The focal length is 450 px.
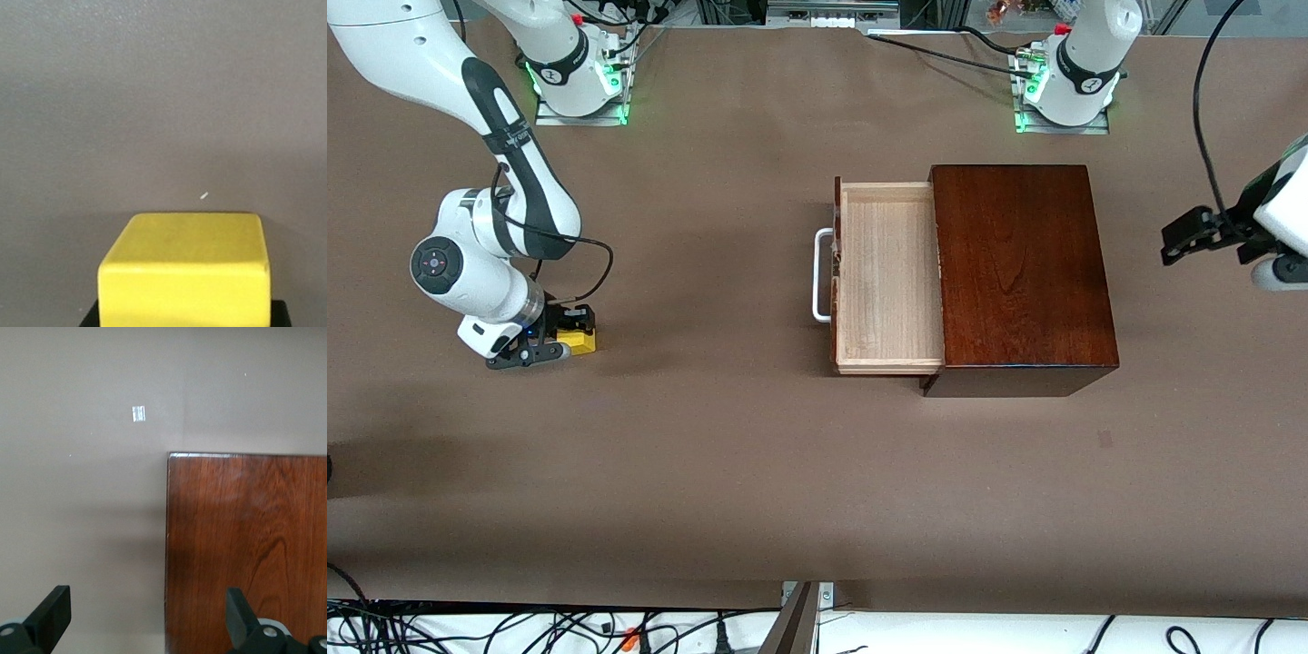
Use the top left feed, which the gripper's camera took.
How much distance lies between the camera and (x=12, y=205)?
189 millimetres

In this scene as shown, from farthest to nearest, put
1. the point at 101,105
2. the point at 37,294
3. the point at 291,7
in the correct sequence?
the point at 37,294 → the point at 101,105 → the point at 291,7

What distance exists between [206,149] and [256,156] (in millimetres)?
19

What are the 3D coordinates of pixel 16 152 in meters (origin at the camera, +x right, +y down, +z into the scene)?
(-0.057, -0.005, 0.184)

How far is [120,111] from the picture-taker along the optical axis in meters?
0.172

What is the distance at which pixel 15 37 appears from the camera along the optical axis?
0.574 feet

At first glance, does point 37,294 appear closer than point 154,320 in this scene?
No

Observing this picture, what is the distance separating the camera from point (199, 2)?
0.520ft

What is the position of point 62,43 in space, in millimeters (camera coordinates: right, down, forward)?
(-37, -45, 172)

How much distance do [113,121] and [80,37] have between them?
33 mm

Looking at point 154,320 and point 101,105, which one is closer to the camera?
point 154,320

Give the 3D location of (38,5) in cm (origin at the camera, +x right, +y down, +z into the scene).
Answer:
(-4.5, -5.8, 17.1)

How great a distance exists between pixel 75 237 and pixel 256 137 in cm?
8.3

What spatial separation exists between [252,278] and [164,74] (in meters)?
0.082

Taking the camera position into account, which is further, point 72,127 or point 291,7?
point 72,127

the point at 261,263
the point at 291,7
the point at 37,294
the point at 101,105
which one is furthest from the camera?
the point at 37,294

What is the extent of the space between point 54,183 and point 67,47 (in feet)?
0.173

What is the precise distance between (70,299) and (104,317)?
2.60 inches

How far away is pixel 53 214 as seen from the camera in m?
0.187

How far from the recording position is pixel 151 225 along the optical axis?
162mm

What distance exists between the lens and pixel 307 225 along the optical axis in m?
0.166

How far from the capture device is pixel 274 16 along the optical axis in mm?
154

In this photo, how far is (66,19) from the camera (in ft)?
0.556
